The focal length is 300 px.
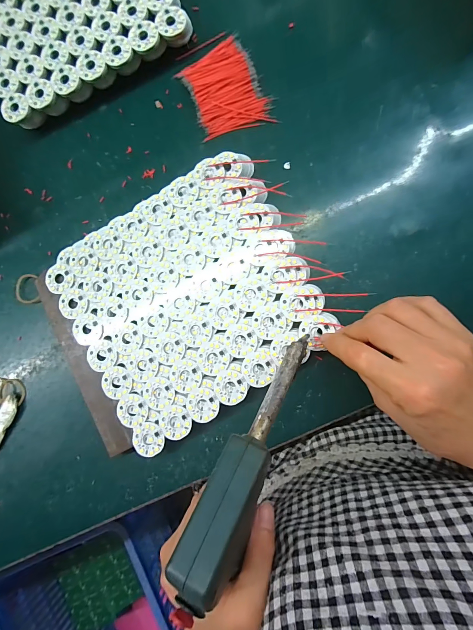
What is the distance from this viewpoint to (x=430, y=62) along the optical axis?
295 mm

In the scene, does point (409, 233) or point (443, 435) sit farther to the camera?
point (409, 233)

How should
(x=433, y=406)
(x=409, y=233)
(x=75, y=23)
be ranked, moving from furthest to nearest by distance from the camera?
(x=75, y=23), (x=409, y=233), (x=433, y=406)

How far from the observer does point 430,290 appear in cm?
28.2

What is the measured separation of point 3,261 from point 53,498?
0.263 meters

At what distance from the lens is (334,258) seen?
295 millimetres

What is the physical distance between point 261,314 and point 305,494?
160mm

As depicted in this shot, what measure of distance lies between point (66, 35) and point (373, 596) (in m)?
0.533

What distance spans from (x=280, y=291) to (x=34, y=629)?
1089mm

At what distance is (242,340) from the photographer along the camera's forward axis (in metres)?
0.281

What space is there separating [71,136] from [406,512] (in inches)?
18.44

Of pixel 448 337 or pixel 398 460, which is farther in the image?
pixel 398 460

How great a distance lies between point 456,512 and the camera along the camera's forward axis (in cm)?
18.3

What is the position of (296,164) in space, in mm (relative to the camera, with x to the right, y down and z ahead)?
(61, -152, 305)

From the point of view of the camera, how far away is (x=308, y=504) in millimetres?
246

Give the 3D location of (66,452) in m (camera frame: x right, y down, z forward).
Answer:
(-0.175, 0.142, 0.312)

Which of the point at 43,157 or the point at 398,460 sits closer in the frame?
the point at 398,460

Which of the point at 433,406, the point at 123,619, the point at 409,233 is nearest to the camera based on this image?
the point at 433,406

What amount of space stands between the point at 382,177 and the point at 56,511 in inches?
18.26

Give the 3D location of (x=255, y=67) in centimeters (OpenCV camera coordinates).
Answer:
(2.0, -25.7, 31.3)

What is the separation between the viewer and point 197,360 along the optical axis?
0.933 ft

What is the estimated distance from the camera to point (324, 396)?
0.283m

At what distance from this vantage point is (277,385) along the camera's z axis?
21.9cm
